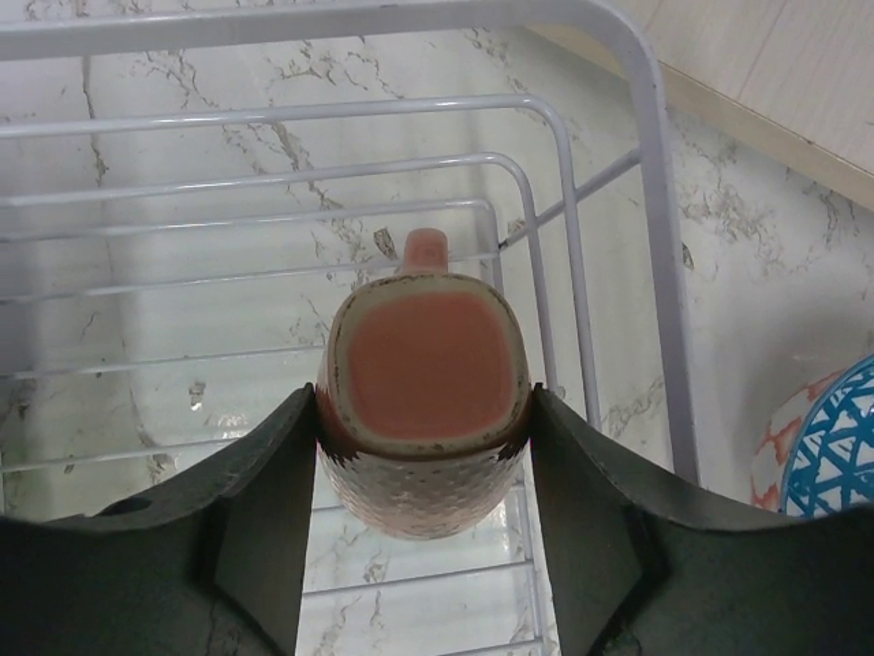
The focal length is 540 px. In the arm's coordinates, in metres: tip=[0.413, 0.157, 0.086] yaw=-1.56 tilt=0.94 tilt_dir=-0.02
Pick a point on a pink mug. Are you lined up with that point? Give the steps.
Pink mug: at (424, 388)
Spot straight below the gripper: (427, 403)
Offset right in the picture ≈ -0.001 m
Offset up in the picture ≈ 0.005 m
Picture right, in the arm's axes = (cos(yaw), sin(yaw)) = (cos(-1.56), sin(-1.56)) = (0.011, -1.000)
Picture up, in the arm's axes = (-sin(yaw), cos(yaw)) = (1.000, 0.011)
Move = offset right · picture right + offset up · picture up = -0.001 · (0.011, -1.000) + 0.005 · (1.000, 0.011) = (0.005, 0.001) m
Goal = tip + move = (0.413, 0.157) + (0.005, 0.001) = (0.418, 0.158) m
Length of the move = √(0.005² + 0.001²) = 0.005 m
Lined up (within 0.02 m)? 0.005 < 0.02, so yes
